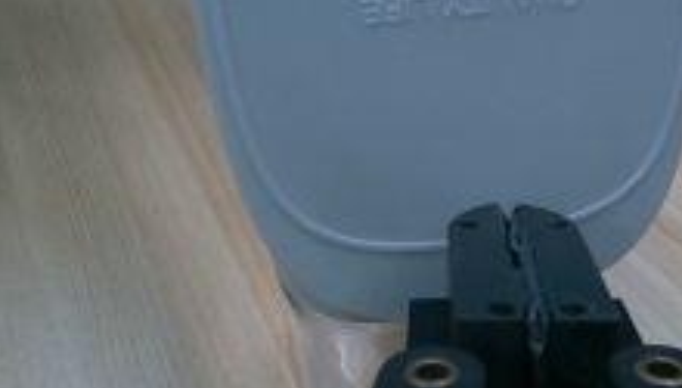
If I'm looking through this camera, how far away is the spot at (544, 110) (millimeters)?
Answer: 111 millimeters
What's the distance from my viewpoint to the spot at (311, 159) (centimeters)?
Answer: 11 centimeters
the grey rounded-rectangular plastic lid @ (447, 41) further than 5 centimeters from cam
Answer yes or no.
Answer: Yes
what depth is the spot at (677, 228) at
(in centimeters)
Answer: 24 centimeters
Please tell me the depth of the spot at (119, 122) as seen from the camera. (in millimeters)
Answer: 298 millimeters
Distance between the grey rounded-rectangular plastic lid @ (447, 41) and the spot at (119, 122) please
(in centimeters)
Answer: 22 centimeters
